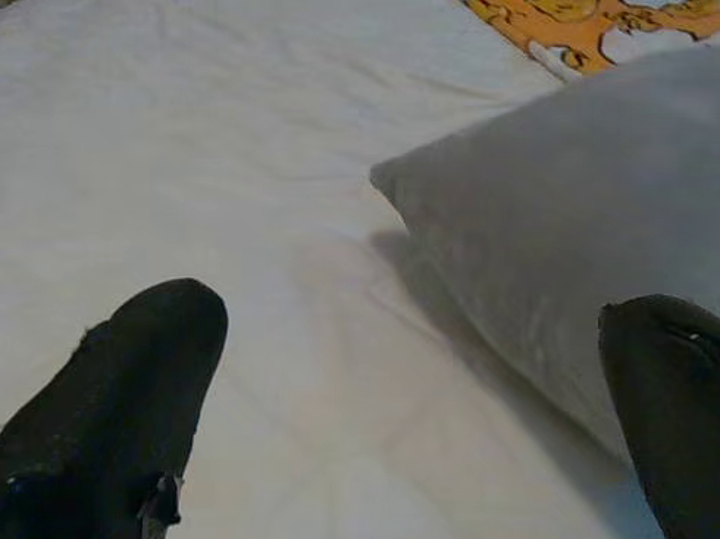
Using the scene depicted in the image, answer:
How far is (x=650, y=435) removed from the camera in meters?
0.084

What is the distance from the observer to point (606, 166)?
27.9cm

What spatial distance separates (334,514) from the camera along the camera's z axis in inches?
11.00

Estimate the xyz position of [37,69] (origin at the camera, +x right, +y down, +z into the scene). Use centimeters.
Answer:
(-37.1, -23.0, 68.6)

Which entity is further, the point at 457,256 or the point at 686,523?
the point at 457,256

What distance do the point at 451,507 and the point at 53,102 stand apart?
57.2 cm

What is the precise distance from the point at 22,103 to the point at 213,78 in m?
0.197

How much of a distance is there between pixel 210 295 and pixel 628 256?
0.676 ft

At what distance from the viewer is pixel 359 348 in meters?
0.361

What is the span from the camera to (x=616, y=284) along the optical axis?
0.250 m

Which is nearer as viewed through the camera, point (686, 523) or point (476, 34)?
point (686, 523)

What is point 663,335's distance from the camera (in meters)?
0.083

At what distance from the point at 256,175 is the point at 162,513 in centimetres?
45.7

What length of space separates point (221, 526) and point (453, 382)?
145 mm

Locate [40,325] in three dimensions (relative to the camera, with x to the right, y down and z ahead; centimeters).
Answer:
(-19.9, 3.5, 37.2)

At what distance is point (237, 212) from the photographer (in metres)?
0.470

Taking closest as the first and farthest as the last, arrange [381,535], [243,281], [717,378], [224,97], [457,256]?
[717,378] < [381,535] < [457,256] < [243,281] < [224,97]

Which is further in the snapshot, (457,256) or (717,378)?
(457,256)

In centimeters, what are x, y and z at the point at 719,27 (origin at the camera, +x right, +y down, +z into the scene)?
(49.2, -33.2, 80.8)

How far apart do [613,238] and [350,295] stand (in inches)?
7.23

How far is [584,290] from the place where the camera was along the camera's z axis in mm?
259

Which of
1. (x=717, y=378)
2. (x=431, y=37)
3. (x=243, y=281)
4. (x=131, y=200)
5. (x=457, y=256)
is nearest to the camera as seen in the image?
(x=717, y=378)

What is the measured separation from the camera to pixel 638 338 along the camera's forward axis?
8.9 cm
